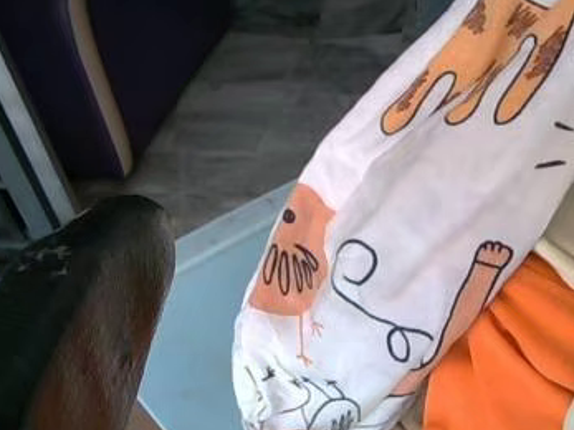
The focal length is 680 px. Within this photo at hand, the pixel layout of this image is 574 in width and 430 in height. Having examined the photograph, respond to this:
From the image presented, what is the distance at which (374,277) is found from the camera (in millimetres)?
268

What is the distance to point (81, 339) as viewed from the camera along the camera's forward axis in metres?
0.070

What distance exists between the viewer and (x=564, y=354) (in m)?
0.208

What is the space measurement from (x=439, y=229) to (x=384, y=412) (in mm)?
75

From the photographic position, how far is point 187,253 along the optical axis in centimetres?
38.9

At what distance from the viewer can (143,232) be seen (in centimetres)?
9.3

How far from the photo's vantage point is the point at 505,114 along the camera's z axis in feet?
0.807

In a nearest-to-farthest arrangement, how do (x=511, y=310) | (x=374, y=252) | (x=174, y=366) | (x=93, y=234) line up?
(x=93, y=234) < (x=511, y=310) < (x=374, y=252) < (x=174, y=366)

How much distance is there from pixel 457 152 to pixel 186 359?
219 millimetres

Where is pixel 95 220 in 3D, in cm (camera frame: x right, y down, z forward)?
(-2.4, 0.1, 8.8)

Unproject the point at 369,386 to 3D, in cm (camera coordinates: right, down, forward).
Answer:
(3.3, 6.8, 26.9)

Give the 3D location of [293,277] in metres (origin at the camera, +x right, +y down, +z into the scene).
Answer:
(0.004, 0.029, 0.314)

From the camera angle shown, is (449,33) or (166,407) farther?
(166,407)

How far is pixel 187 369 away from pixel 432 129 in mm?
218

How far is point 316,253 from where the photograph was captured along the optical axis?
0.302 meters

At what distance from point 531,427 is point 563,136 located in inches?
3.89

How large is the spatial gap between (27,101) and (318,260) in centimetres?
97.6

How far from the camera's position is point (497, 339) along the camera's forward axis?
226 mm

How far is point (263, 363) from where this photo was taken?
333 mm

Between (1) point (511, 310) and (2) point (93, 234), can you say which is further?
(1) point (511, 310)

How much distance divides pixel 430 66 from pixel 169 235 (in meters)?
0.201

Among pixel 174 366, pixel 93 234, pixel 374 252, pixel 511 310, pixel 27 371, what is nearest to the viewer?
pixel 27 371

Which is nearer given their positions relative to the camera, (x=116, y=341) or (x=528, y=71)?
(x=116, y=341)
